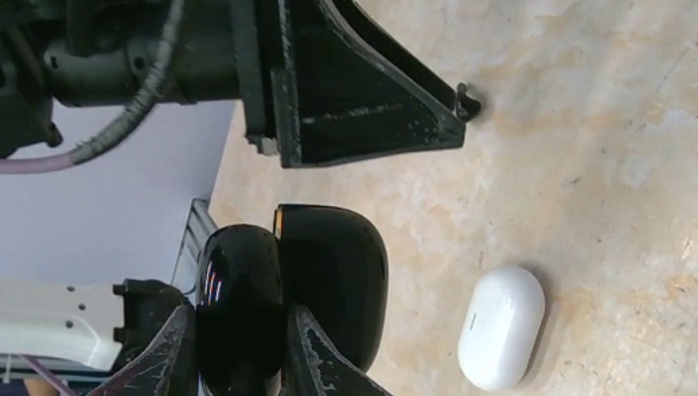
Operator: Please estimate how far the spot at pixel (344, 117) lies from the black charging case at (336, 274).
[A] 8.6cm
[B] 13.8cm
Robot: B
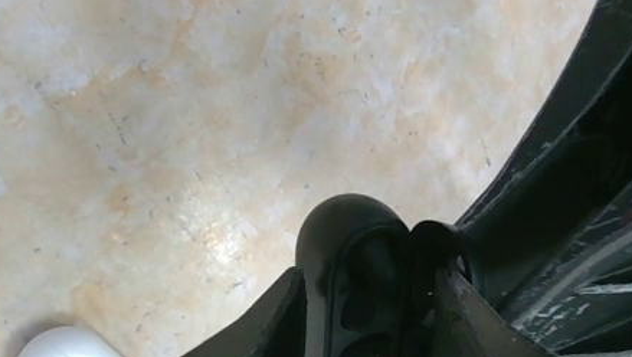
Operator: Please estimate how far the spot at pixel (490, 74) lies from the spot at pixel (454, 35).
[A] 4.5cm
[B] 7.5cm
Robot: A
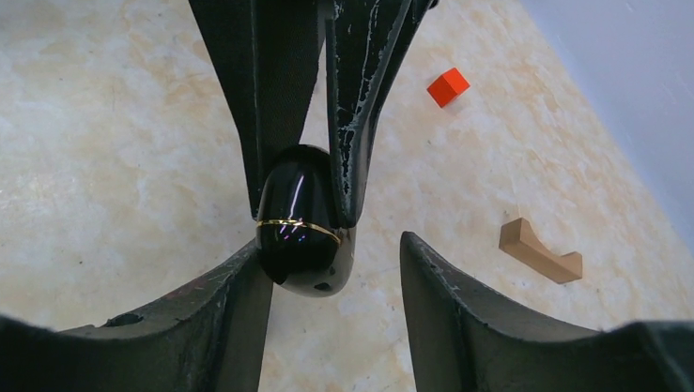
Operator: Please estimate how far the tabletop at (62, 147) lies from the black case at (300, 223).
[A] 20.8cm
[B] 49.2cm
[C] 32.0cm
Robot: A
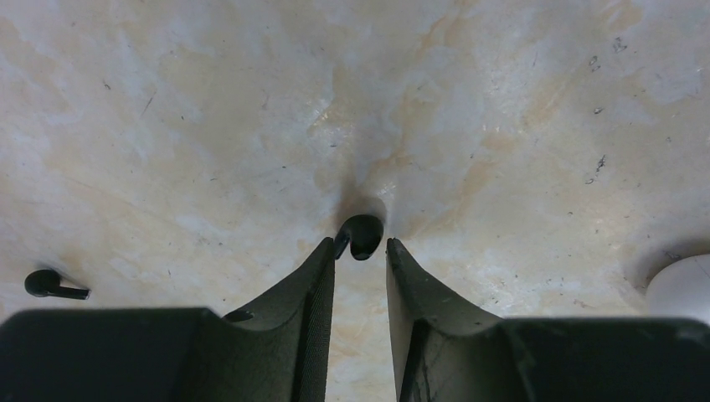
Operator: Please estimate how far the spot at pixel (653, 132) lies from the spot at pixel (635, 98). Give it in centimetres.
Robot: 1.4cm
